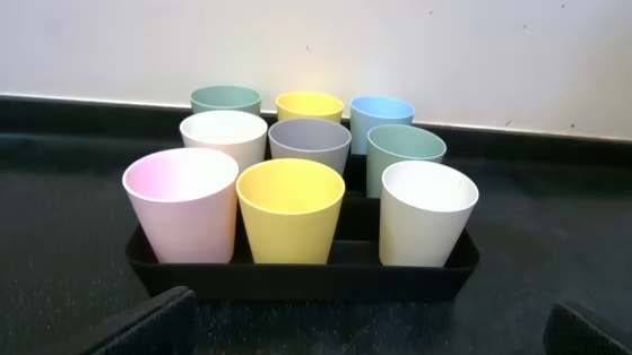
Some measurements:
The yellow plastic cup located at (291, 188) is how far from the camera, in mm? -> About 314 millimeters
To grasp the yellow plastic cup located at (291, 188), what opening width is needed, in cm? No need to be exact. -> About 7 centimeters
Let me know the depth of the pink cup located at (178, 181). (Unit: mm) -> About 302 millimeters
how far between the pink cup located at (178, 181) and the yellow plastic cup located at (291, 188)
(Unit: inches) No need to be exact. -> About 4 inches
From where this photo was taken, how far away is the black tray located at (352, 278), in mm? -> About 282 millimeters
